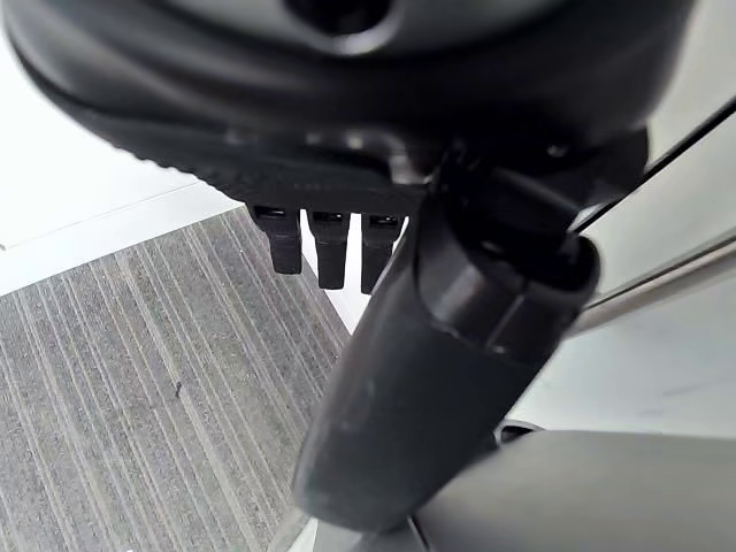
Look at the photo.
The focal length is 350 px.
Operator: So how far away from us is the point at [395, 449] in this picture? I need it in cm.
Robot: 6.3 cm
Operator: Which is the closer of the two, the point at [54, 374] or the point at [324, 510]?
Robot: The point at [324, 510]
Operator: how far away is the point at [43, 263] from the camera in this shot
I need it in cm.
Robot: 54.9 cm
